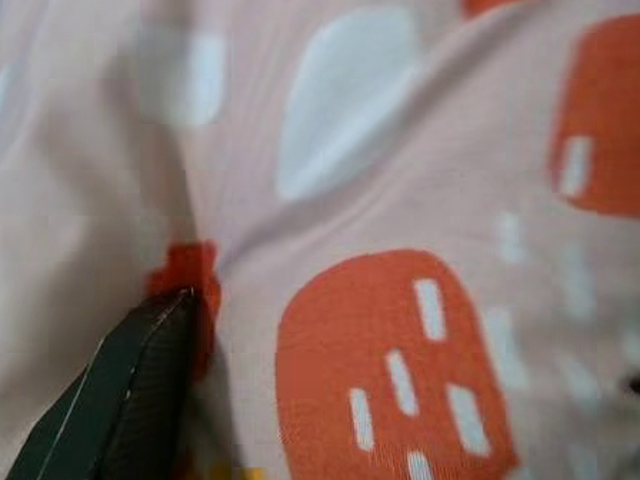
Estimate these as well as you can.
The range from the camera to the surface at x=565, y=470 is 62 mm.
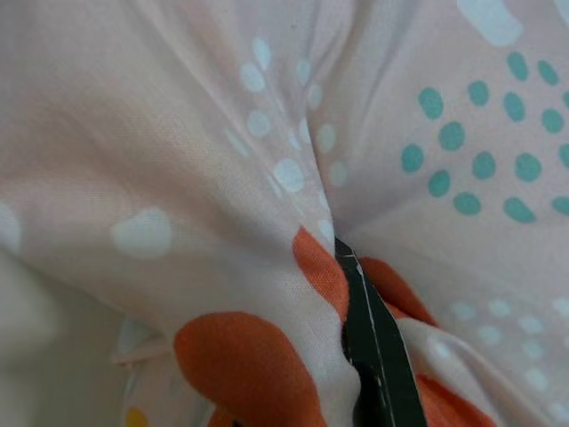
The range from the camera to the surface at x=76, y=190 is 62 mm.
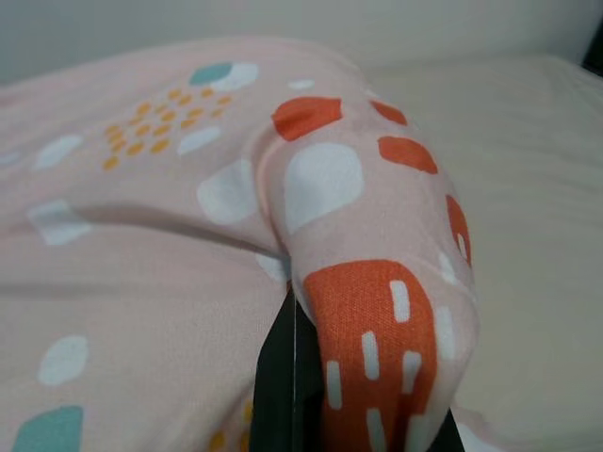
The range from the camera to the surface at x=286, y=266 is 107 mm.
